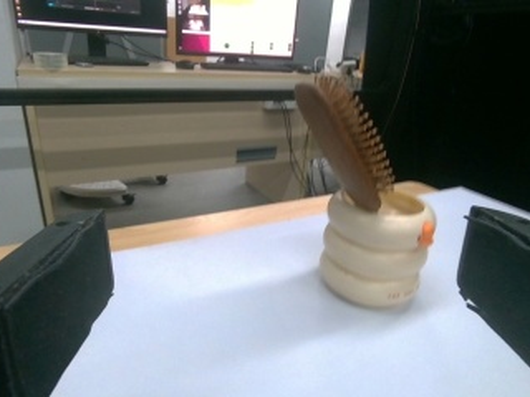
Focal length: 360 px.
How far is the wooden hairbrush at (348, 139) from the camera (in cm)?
30.1
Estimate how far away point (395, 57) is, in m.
1.41
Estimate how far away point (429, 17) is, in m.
1.36
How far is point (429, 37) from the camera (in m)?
1.39
